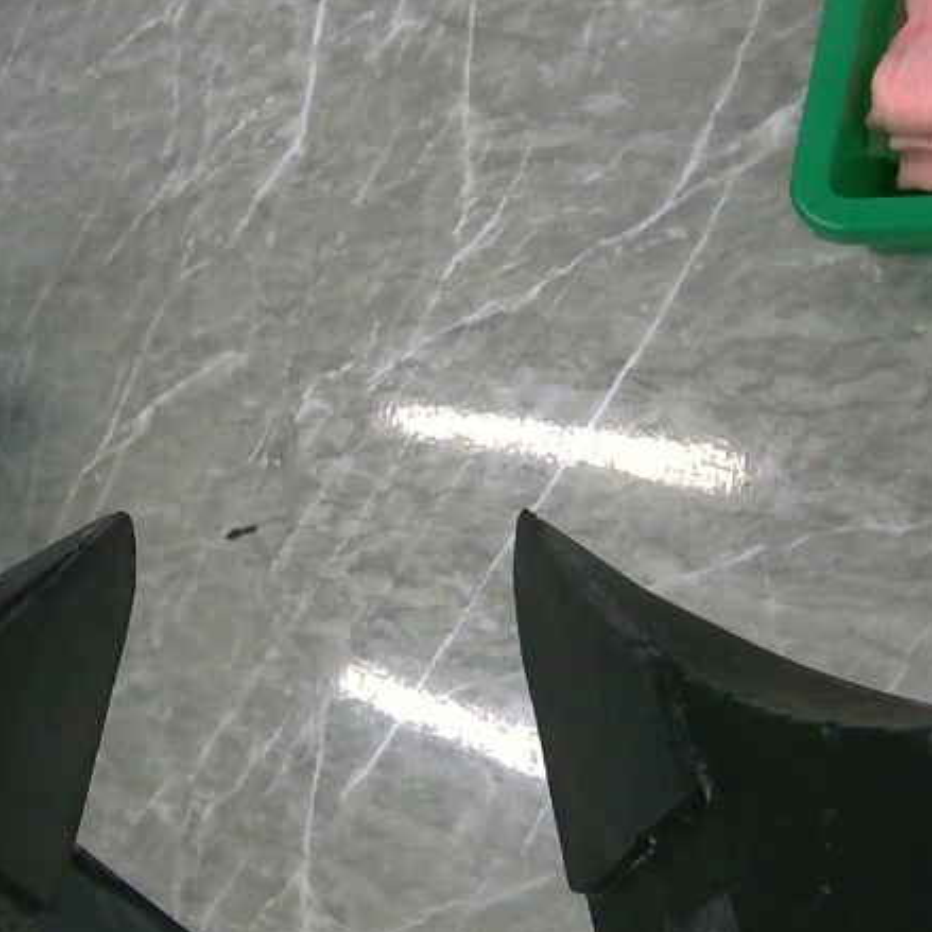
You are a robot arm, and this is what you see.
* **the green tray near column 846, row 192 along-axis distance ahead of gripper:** 150 millimeters.
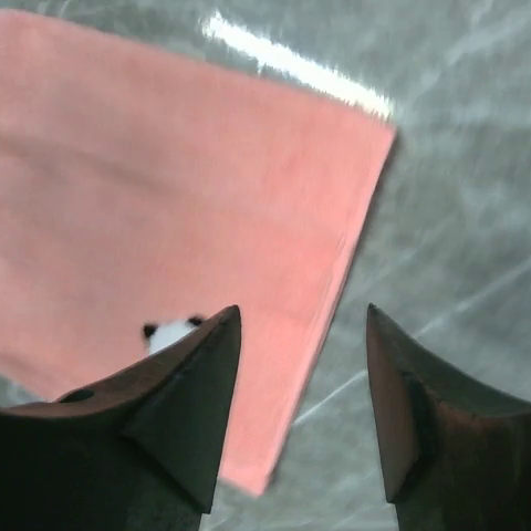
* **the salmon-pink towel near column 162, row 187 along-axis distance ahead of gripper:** 121 millimeters.
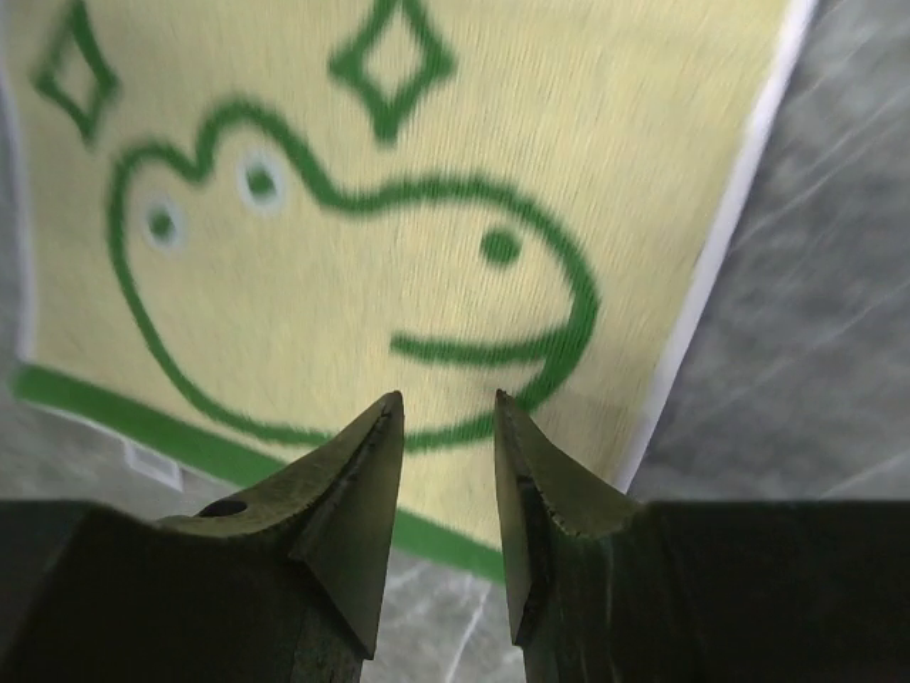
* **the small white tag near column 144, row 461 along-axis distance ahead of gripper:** 33 millimeters.
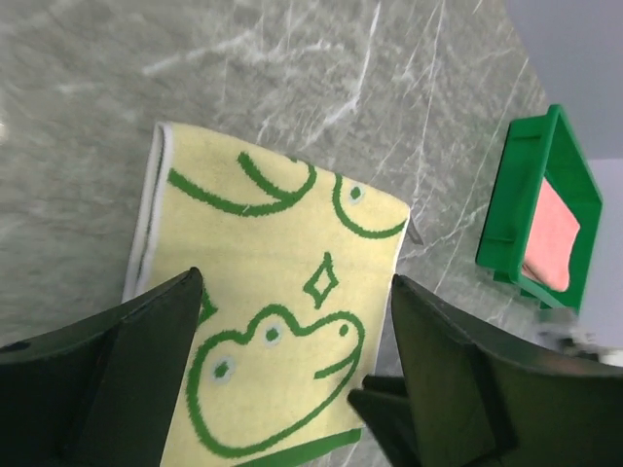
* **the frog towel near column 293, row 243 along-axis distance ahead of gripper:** 100 millimeters.
